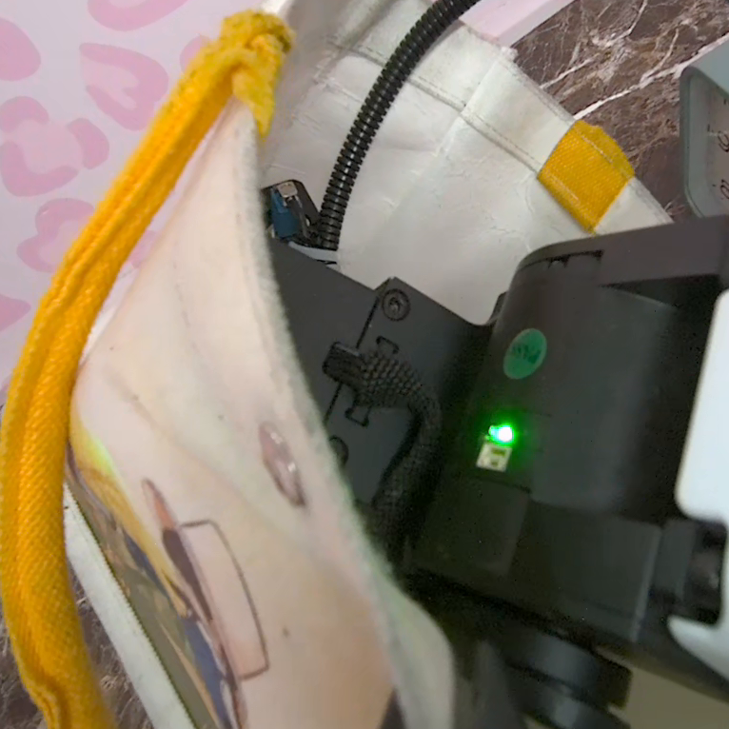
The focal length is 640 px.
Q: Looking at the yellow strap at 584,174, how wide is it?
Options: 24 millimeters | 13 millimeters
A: 24 millimeters
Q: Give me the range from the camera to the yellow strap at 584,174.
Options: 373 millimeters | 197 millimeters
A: 197 millimeters
